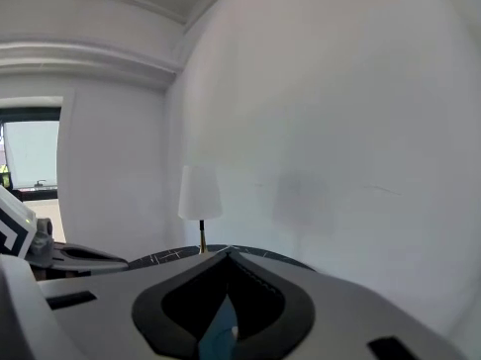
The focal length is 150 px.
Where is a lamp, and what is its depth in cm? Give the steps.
Location: (199, 200)
Edges: (179, 207), (222, 211)
Apparent span = sqrt((222 - 179)^2 + (211 - 207)^2) = 43 px
Actual span: about 14.2 cm
Distance from the camera = focal length * actual span / apparent span = 150 * 14.2 / 43 = 49.5 cm
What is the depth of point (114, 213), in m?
1.255
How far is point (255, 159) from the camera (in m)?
0.663
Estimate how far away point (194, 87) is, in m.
1.021
